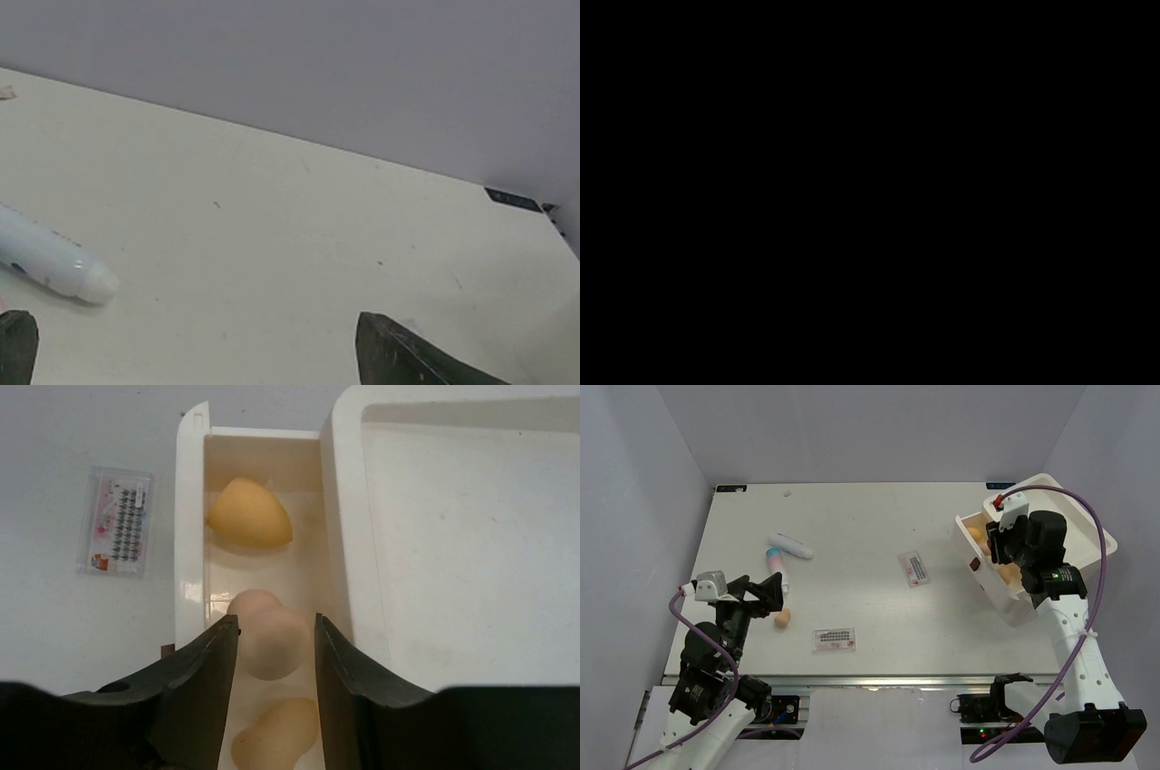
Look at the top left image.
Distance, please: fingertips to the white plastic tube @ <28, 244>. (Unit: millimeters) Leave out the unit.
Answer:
373
